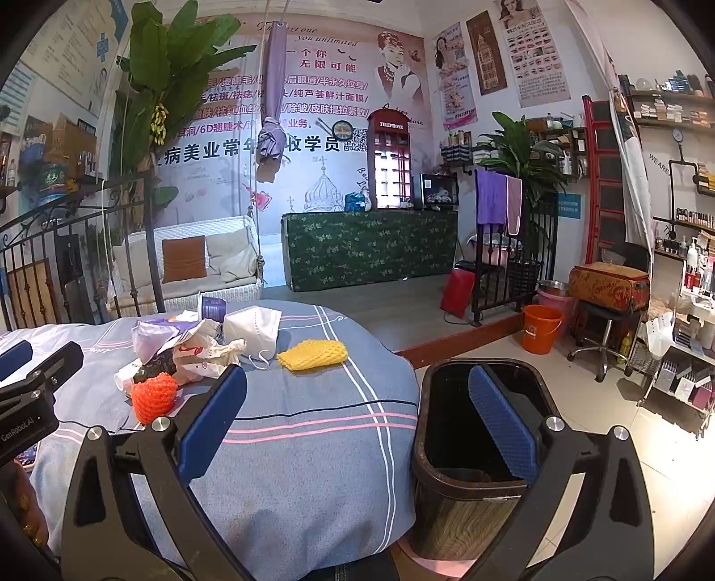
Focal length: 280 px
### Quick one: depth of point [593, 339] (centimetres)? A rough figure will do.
Point [593, 339] lies at roughly 139 centimeters from the camera.

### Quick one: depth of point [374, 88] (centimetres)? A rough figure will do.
Point [374, 88] lies at roughly 269 centimeters from the camera.

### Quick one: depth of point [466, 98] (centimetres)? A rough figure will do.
Point [466, 98] lies at roughly 242 centimeters from the camera.

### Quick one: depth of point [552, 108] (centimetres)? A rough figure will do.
Point [552, 108] lies at roughly 153 centimeters from the camera.

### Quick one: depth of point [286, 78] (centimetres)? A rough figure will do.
Point [286, 78] lies at roughly 231 centimeters from the camera.

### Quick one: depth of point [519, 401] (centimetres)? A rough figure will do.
Point [519, 401] lies at roughly 8 centimeters from the camera.

